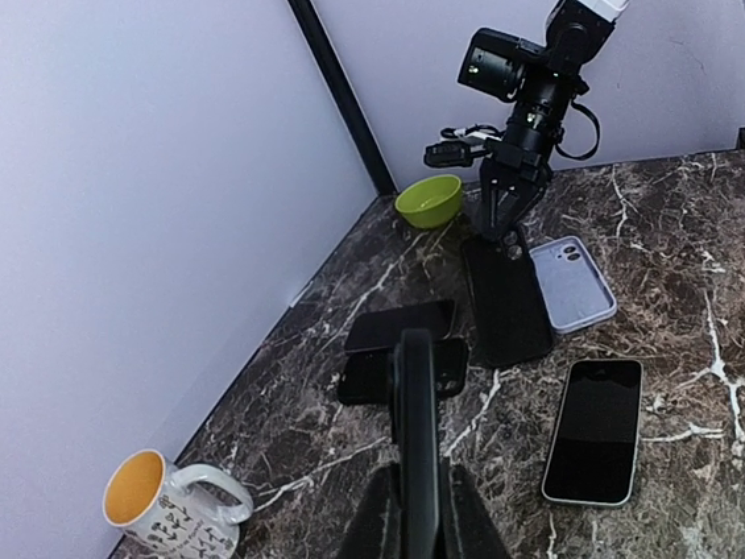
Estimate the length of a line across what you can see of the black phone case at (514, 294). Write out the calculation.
Real size: about 8.1 cm
Opposite edges: (472, 306), (539, 288)
Size in pixels = sqrt((539 - 472)^2 + (306 - 288)^2) = 69 px
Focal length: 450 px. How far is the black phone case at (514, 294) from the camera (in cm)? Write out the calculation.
Distance from the camera = focal length * real size / size in pixels = 450 * 8.1 / 69 = 52.8 cm
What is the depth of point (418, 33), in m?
0.762
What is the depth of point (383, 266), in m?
0.700
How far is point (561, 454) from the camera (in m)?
0.330
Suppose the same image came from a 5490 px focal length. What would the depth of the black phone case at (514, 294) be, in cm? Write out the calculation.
Distance from the camera = focal length * real size / size in pixels = 5490 * 8.1 / 69 = 644.5 cm
